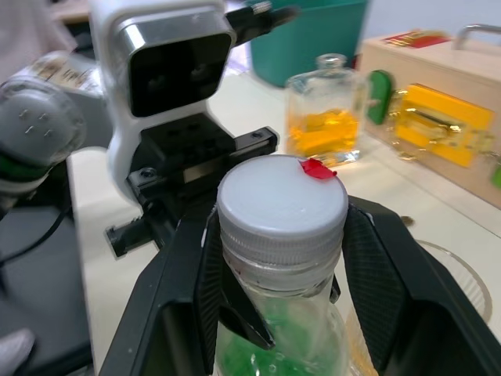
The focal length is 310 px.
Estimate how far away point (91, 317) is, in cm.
26.4
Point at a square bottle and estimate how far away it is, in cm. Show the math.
Pixel: (325, 118)
Edges: (286, 109), (365, 109)
Size in pixels = 365 - 286 = 79 px
Real size ≈ 10.3 cm
Distance from the camera = focal length * real size / size in pixels = 310 * 10.3 / 79 = 40.4 cm
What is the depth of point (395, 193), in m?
0.386
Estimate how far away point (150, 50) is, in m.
0.101
